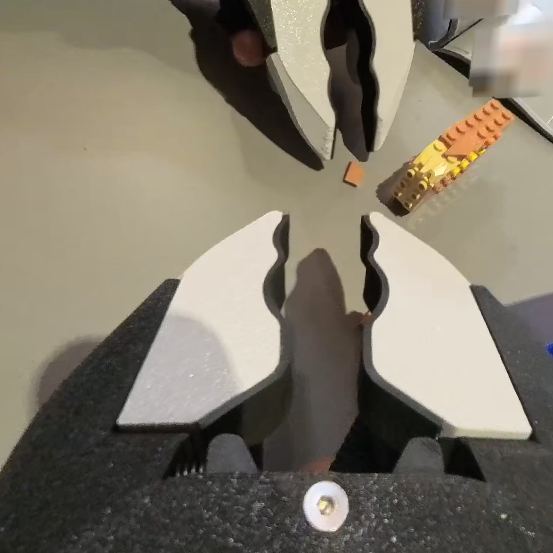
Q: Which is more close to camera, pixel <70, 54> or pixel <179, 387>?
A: pixel <179, 387>
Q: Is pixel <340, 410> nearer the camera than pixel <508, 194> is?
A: yes
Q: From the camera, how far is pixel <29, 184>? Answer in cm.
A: 17.9
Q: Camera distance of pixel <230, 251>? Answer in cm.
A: 10.7
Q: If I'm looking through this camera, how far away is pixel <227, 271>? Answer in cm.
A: 10.0
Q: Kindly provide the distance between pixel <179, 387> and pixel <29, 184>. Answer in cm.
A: 15.0
